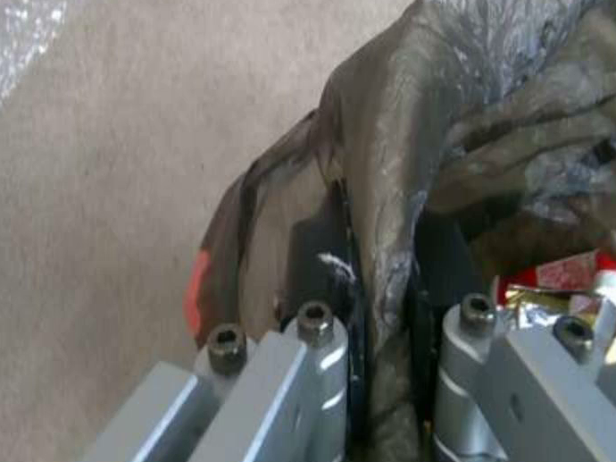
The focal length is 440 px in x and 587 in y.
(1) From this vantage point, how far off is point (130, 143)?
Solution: Roughly 349 millimetres.
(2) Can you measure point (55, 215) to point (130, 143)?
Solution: Roughly 70 millimetres.
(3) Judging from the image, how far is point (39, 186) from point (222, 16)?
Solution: Roughly 189 millimetres.
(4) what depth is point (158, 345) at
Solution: Roughly 353 millimetres.
